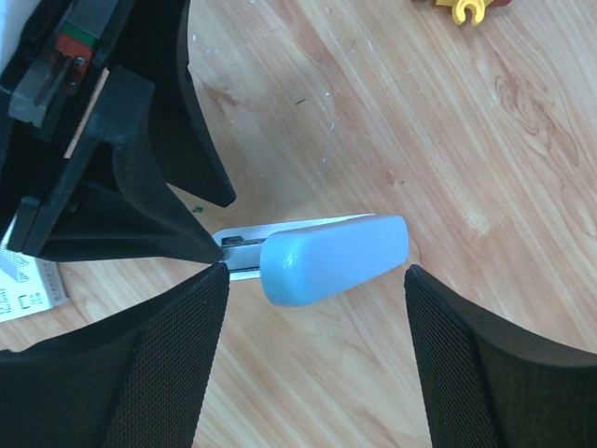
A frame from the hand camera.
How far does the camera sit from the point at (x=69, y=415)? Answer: About 6.5 cm
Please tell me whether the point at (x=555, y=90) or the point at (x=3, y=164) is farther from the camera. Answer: The point at (x=555, y=90)
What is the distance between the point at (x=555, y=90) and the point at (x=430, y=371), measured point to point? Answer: About 23.7 cm
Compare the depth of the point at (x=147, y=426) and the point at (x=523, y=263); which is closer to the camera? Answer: The point at (x=147, y=426)
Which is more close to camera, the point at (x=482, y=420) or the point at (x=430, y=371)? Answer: The point at (x=482, y=420)
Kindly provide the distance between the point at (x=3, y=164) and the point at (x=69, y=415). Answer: About 8.0 cm
